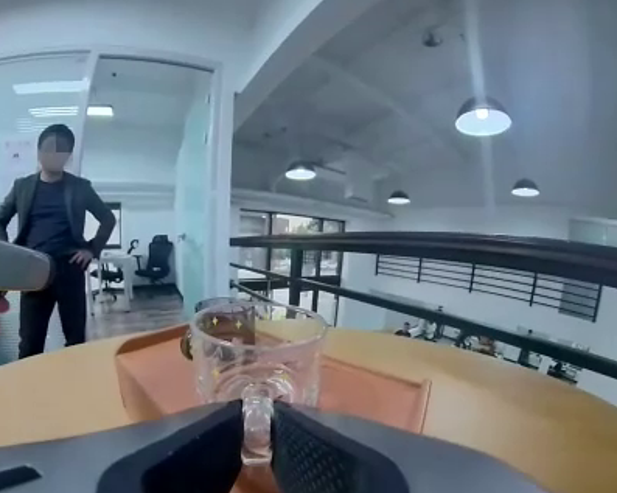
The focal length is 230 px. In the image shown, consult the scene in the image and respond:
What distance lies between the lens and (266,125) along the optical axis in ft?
13.68

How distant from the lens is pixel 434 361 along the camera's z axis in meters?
0.35

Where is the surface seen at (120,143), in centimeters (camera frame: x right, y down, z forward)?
(-312.5, -195.9, 324.0)

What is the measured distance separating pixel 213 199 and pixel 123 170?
3231 mm

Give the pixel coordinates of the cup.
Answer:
[257,339]

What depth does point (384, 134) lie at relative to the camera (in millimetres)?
4488

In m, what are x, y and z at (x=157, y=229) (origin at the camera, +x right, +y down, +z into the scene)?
(-2.803, -0.418, 3.909)

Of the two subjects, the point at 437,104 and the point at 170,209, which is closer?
the point at 437,104

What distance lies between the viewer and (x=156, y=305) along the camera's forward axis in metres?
2.89

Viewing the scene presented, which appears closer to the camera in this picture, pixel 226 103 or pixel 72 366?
pixel 72 366

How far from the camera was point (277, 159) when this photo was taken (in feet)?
16.32

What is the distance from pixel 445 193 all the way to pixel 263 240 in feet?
17.55

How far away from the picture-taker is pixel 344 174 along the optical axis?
456.6 centimetres

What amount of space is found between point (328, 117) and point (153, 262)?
406.0cm

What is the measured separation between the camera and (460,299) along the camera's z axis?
503.6 centimetres

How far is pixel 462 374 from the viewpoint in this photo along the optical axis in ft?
1.01

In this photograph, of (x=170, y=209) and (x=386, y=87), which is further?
(x=170, y=209)

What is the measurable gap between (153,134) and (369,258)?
241.43 inches
